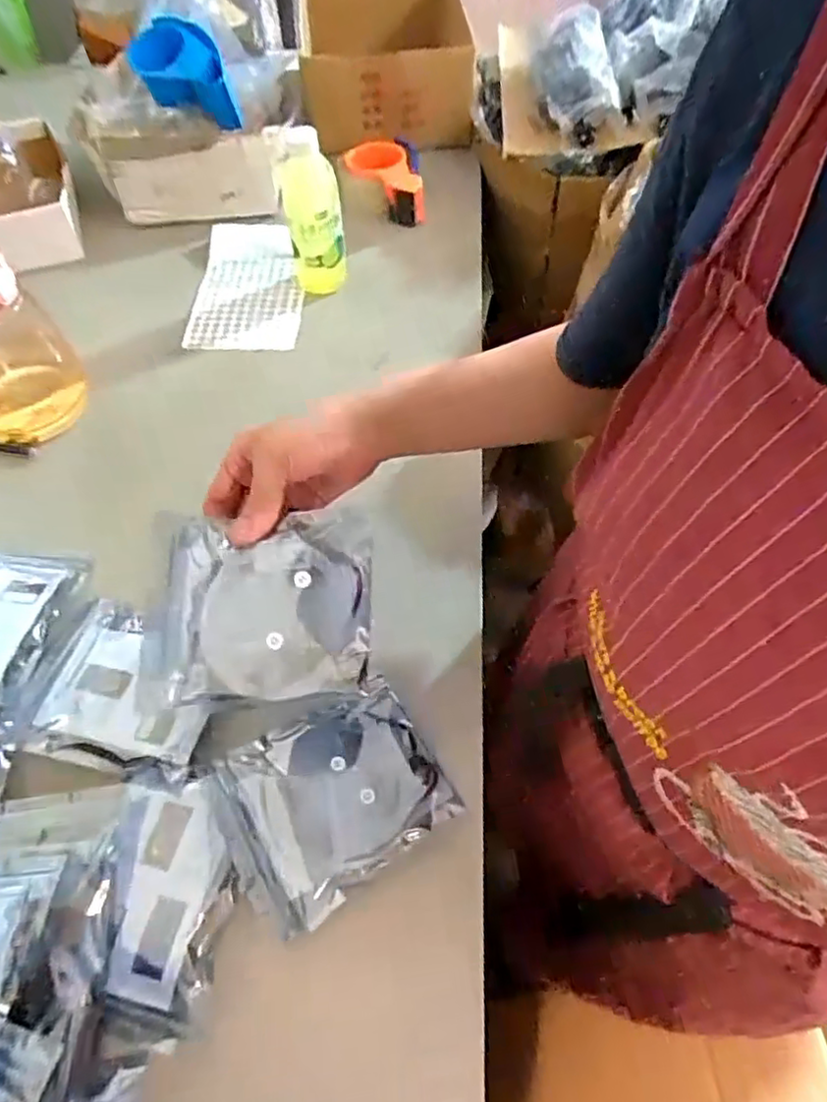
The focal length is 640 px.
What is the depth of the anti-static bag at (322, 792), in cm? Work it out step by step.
Edges: (233, 867), (426, 745)
Physical size ≈ 15.7 cm
Size in the image = √((426 − 233)² + (867 − 745)²) = 228 px
Depth = focal length × physical size ÷ size in the image = 640 × 15.7 ÷ 228 = 44.1 cm
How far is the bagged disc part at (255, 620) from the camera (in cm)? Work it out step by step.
Edges: (164, 610), (371, 610)
Physical size ≈ 13.1 cm
Size in the image = 371 − 164 = 207 px
Depth = focal length × physical size ÷ size in the image = 640 × 13.1 ÷ 207 = 40.5 cm
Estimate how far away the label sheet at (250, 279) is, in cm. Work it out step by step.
Edges: (244, 223), (244, 351)
Physical size ≈ 15.4 cm
Size in the image = 351 − 223 = 128 px
Depth = focal length × physical size ÷ size in the image = 640 × 15.4 ÷ 128 = 77.0 cm
